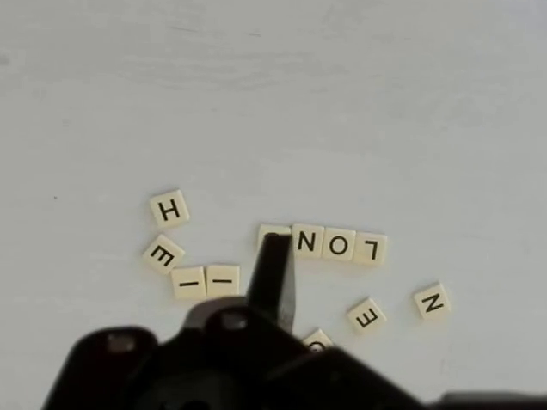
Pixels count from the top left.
[INFO] the spot at pixel (13, 164) depth: 37.0 centimetres
[INFO] the spot at pixel (102, 6) z-depth: 34.5 centimetres
[INFO] the spot at pixel (212, 381) range from camera: 11.6 centimetres
[INFO] depth reading for the spot at pixel (142, 183): 37.0 centimetres
[INFO] the spot at pixel (70, 313) distance from lens: 39.3 centimetres
